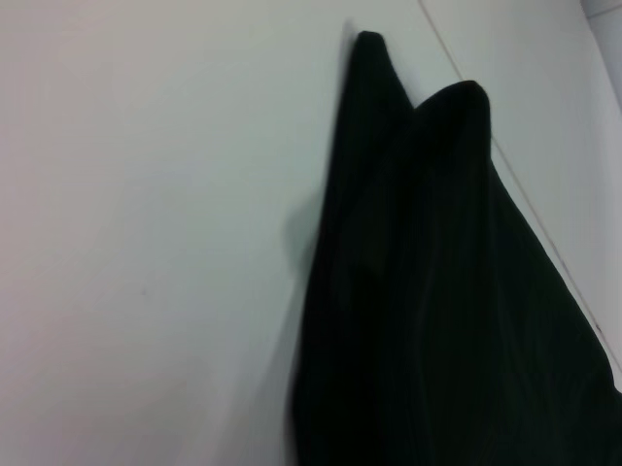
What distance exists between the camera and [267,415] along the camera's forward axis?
0.570 feet

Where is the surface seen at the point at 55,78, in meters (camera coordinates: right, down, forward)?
(-0.057, -0.037, 0.138)

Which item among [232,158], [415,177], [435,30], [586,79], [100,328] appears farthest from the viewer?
[586,79]

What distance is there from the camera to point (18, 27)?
5.24 inches

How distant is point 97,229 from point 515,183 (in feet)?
1.13

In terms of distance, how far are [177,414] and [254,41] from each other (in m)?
0.12

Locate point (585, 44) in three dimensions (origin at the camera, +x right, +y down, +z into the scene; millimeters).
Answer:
(372, -255, 792)

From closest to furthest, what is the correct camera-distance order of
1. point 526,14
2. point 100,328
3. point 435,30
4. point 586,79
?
point 100,328 → point 435,30 → point 526,14 → point 586,79

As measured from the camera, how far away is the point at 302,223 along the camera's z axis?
206 millimetres

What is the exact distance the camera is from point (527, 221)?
0.42 metres

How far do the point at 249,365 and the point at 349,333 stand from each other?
4.8 cm

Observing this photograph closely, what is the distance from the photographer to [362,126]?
24.6 centimetres

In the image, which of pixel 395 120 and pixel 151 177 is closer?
pixel 151 177

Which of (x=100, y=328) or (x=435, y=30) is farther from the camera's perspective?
(x=435, y=30)

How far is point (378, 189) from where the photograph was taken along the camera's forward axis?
0.24m

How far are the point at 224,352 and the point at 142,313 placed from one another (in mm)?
30

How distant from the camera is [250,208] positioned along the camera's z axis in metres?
0.18

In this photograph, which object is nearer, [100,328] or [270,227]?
[100,328]

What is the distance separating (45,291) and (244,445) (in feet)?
0.23

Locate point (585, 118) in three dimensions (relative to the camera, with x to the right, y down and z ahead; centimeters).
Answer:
(32.4, -13.5, 68.9)

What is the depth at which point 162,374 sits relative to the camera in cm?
14.7

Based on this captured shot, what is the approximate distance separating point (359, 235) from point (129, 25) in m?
0.11

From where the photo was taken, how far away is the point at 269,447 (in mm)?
172
